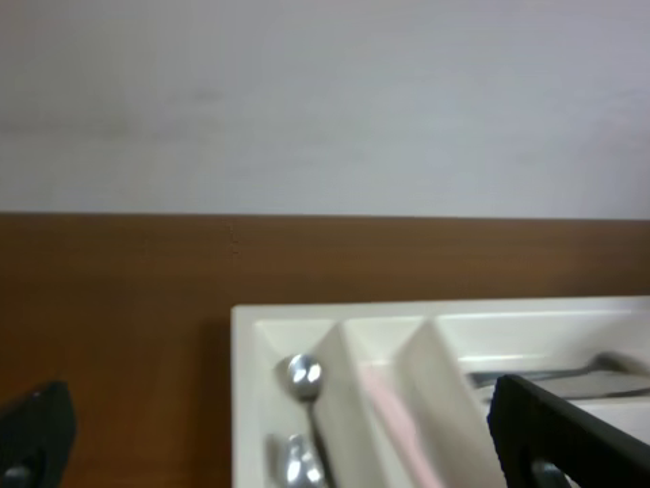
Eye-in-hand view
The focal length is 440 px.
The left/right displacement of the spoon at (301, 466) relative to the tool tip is 0.01 meters right.
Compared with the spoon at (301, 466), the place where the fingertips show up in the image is higher.
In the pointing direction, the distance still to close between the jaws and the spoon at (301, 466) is 0.13 meters.
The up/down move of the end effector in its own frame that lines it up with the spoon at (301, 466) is 0.19 meters down.
